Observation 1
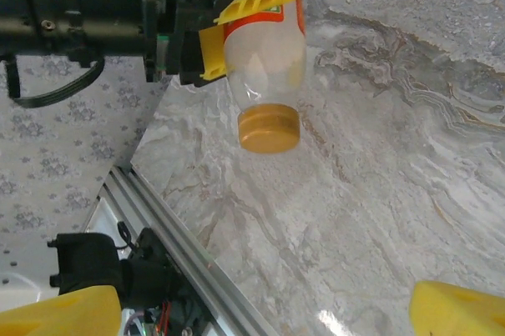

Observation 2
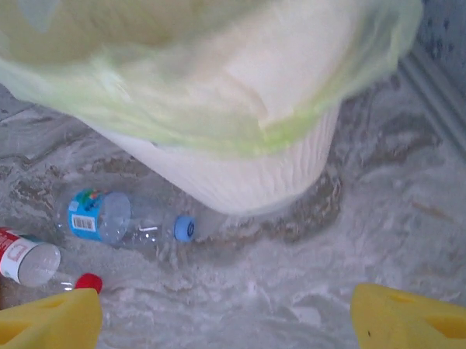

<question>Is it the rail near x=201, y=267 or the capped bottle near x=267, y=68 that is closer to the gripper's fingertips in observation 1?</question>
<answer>The capped bottle</answer>
